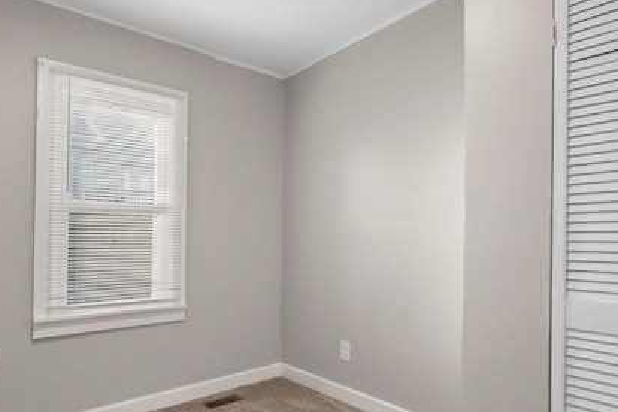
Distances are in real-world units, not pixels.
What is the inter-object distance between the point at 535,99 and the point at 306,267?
2089mm

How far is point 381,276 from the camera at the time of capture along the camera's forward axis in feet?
8.98

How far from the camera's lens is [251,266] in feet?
10.7

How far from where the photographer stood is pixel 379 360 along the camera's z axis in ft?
8.83

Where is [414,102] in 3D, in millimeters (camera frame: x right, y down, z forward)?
(606, -598, 2638)

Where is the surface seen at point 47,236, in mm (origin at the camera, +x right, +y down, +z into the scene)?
(-1465, 172, 2277)

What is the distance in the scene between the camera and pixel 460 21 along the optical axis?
2.43m

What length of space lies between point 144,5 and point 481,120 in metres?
1.99

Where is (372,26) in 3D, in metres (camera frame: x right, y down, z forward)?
(0.39, -1.13, 2.86)

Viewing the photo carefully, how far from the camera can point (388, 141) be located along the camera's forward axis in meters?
2.76

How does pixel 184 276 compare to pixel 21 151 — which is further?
pixel 184 276

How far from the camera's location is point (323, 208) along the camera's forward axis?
3161 millimetres

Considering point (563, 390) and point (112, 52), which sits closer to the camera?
point (563, 390)

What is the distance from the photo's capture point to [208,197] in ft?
9.95

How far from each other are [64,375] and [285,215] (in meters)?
1.90

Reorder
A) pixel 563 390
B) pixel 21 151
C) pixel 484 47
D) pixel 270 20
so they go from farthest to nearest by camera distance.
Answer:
pixel 270 20 > pixel 21 151 > pixel 484 47 > pixel 563 390

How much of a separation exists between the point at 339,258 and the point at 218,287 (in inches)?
35.3

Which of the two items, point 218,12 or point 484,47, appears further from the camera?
point 218,12

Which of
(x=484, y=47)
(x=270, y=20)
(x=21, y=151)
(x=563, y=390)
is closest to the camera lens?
(x=563, y=390)

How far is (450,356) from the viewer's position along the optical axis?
234cm

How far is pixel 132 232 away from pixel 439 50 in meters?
2.13

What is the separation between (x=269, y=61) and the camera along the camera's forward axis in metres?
3.32

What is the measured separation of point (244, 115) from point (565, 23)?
2263 mm
